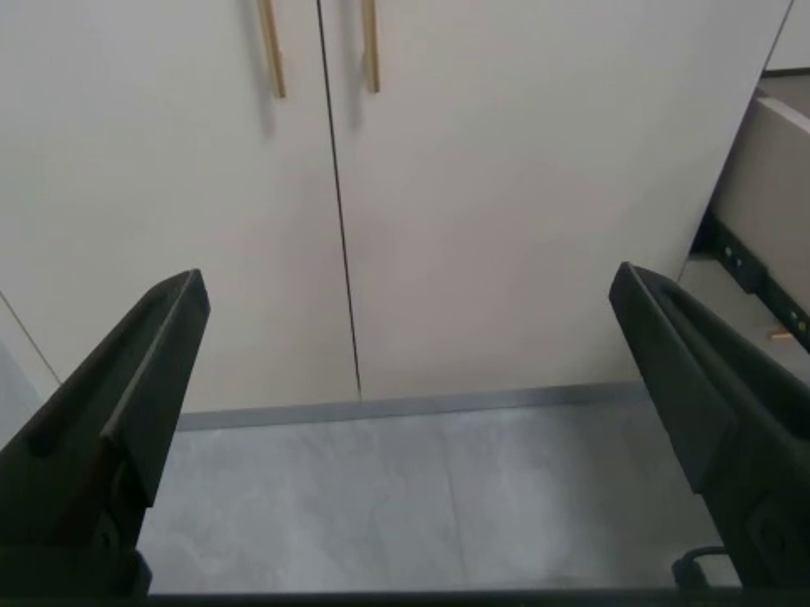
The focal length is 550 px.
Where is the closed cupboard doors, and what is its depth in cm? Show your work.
Location: (510, 169)
Edges: (343, 198), (707, 198)
Size in the image = 707 - 343 = 364 px
Real size ≈ 40.6 cm
Depth = focal length × real size / size in the image = 550 × 40.6 / 364 = 61.3 cm
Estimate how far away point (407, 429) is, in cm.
92.1
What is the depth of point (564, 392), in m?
0.924
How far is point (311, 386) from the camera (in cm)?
79.0
